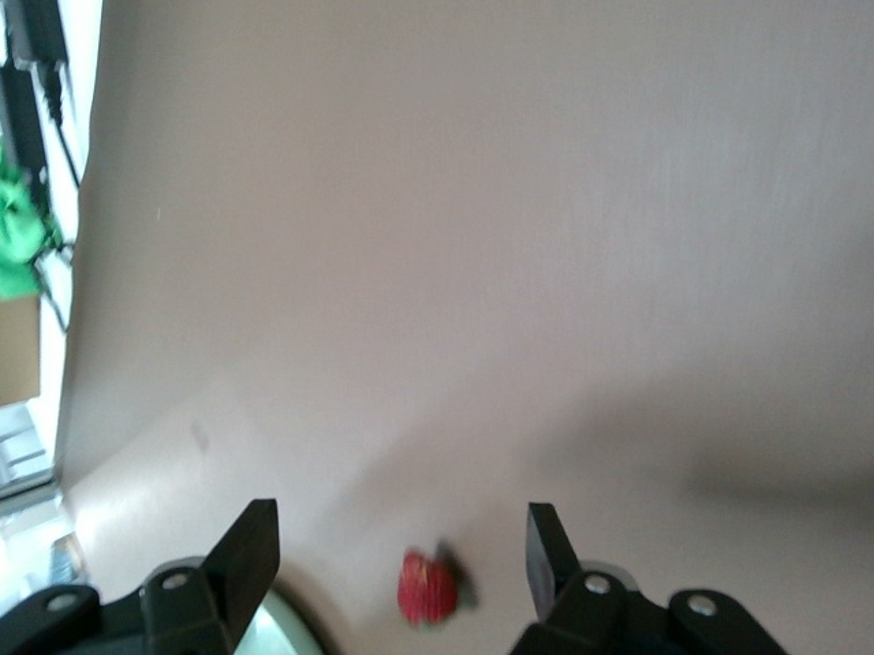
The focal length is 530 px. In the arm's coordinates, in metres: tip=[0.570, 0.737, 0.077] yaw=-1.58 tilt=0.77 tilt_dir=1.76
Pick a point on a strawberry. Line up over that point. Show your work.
Strawberry: at (426, 586)
Spot straight below the gripper: (541, 438)
Offset right in the picture ≈ -0.049 m
Offset up in the picture ≈ -0.088 m
Picture right, in the arm's axes = (cos(yaw), sin(yaw)) = (cos(-1.58), sin(-1.58)) = (-0.009, -1.000)
Picture up, in the arm's axes = (-sin(yaw), cos(yaw)) = (1.000, -0.009)
Move = offset right × picture right + offset up × picture up = -0.049 × (-0.009, -1.000) + (-0.088) × (1.000, -0.009) = (-0.088, 0.050) m
Target = tip + move = (0.570, 0.737) + (-0.088, 0.050) = (0.482, 0.787) m
Length of the move = √((-0.088)² + 0.050²) = 0.101 m
Lined up to begin with (within 0.02 m)? 0.101 ≥ 0.02, so no
